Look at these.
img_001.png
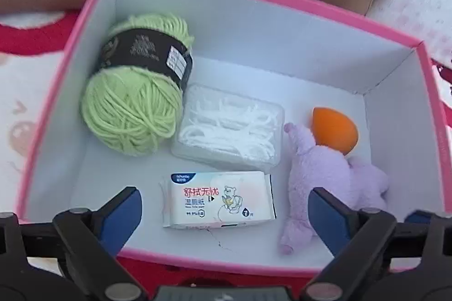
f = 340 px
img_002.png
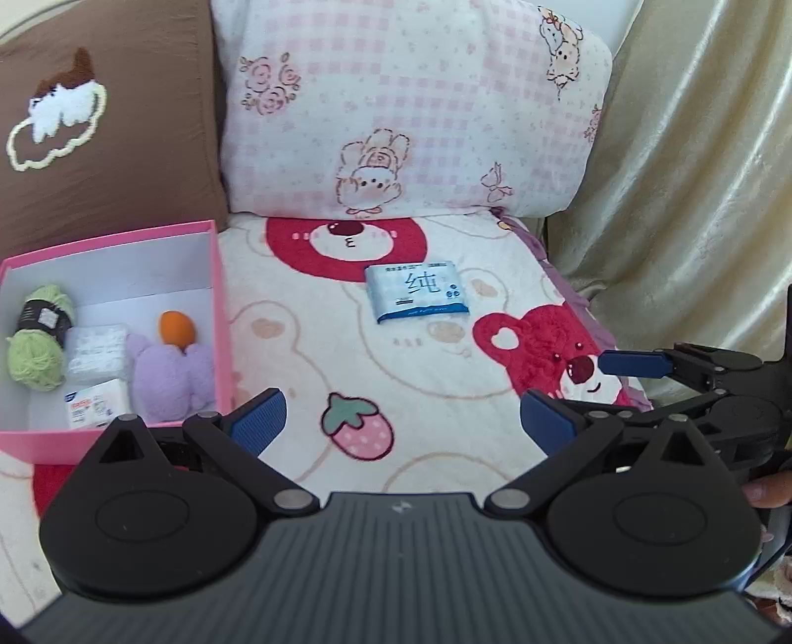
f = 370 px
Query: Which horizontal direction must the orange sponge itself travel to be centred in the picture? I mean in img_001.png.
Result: left
